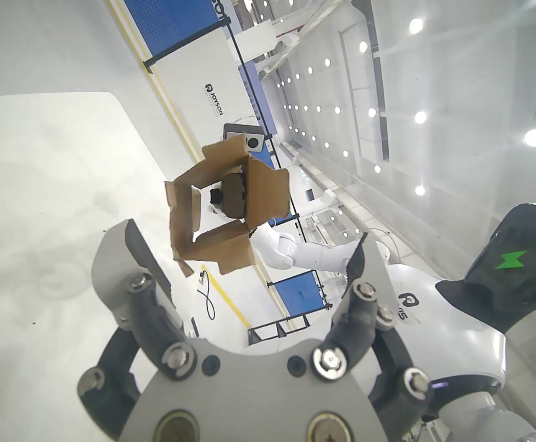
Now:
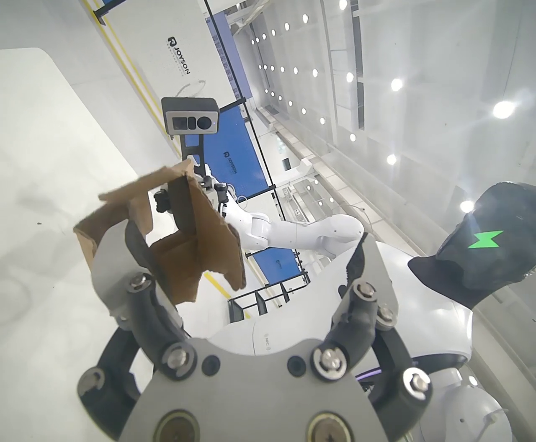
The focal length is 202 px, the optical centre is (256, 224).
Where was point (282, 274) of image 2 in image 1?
[305, 306]
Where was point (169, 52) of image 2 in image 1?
[205, 97]
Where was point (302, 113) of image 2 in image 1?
[325, 146]
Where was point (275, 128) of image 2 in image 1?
[299, 161]
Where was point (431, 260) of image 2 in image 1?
[460, 284]
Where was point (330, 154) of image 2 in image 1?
[354, 185]
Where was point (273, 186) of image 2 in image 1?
[296, 215]
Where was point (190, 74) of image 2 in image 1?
[223, 115]
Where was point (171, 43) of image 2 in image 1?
[208, 89]
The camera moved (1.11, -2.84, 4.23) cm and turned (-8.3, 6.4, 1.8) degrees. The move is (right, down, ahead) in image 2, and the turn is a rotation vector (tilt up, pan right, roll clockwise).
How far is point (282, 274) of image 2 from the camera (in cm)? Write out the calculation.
Same point in image 1: (305, 306)
Lens distortion: small
Corrected for the turn = (305, 306) rotated by (8.3, -6.4, -1.8) degrees = (282, 271)
Shift in y = 271 − 274 = -3 px, too small to triangulate
Estimated depth ≈ 413.8 cm
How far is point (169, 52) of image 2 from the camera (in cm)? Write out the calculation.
Same point in image 1: (205, 97)
Lens distortion: too large to triangulate
Estimated depth ≈ 221.1 cm
